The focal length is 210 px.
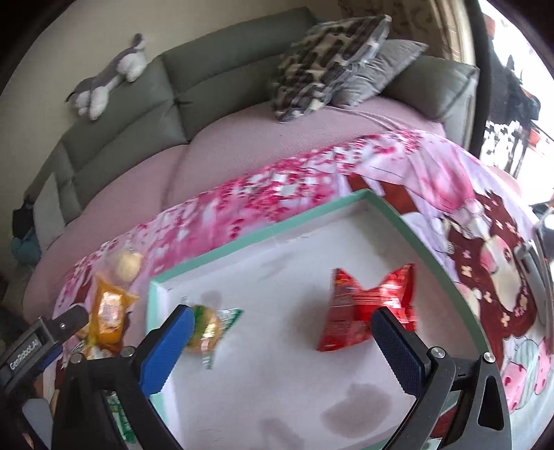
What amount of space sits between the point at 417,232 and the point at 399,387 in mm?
167

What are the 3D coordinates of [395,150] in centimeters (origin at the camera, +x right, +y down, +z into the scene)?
(20.3, -16.8, 31.3)

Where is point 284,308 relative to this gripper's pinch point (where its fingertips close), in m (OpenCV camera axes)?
(0.002, 0.025, 0.069)

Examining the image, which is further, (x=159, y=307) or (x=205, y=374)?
(x=159, y=307)

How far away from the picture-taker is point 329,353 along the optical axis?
161mm

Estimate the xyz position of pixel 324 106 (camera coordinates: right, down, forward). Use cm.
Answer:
(11.5, -36.2, 46.6)

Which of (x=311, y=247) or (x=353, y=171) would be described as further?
(x=353, y=171)

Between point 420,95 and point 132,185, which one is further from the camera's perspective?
point 132,185

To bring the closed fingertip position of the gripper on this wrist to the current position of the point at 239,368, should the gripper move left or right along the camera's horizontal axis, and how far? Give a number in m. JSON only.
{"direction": "left", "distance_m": 0.039}

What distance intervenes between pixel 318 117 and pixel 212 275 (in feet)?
1.41

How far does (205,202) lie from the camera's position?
35.1 centimetres

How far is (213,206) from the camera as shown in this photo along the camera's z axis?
1.092ft

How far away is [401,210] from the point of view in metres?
0.23

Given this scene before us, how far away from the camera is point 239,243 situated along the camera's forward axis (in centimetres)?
23.5

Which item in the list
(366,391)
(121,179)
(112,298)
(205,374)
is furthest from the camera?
(121,179)

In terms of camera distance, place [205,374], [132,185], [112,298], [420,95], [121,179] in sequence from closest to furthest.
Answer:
[205,374] → [112,298] → [420,95] → [132,185] → [121,179]

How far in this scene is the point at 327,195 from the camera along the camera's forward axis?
0.28m

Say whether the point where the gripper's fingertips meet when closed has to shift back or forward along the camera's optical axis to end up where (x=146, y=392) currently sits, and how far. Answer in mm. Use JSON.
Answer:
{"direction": "back", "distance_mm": 77}

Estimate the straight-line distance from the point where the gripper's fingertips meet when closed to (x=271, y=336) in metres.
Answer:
0.07

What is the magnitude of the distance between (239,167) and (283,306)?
31.1 centimetres

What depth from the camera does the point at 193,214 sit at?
1.121 feet

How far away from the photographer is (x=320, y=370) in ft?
0.50

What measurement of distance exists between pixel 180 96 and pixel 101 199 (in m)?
0.58

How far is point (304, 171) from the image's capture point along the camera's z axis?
0.33m

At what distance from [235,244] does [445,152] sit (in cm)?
39.4

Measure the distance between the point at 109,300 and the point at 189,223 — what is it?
0.592 feet

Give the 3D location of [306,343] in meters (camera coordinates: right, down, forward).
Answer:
(0.023, 0.087, 0.172)
